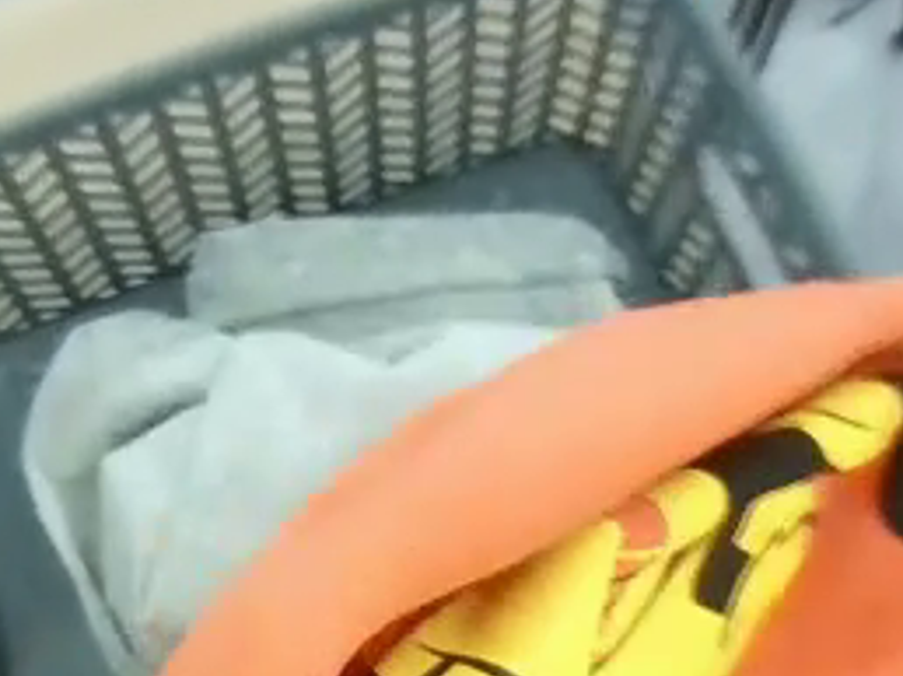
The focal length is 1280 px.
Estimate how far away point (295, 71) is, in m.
0.39
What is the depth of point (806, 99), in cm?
146.0
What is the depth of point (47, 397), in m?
0.42
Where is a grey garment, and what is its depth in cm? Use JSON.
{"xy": [176, 436], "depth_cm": 36.9}
